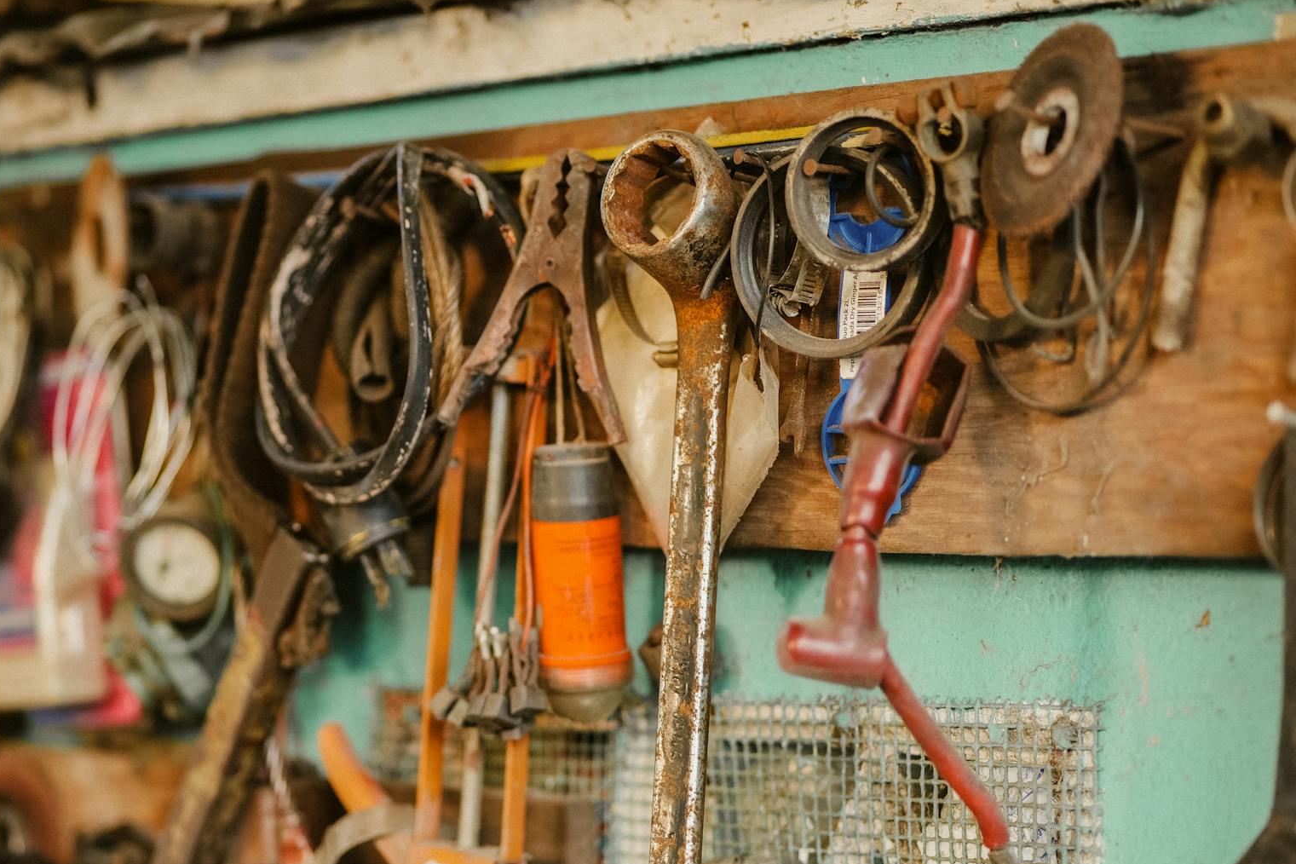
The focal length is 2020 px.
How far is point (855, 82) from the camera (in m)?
1.052
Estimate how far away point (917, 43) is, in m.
1.036
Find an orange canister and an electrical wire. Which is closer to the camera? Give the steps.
Orange canister: pixel (578, 580), depth ≈ 105.5 cm
Electrical wire: pixel (1097, 292), depth ≈ 94.8 cm
Compare the depths: 94.8 < 105.5
Answer: electrical wire
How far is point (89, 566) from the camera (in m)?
1.291
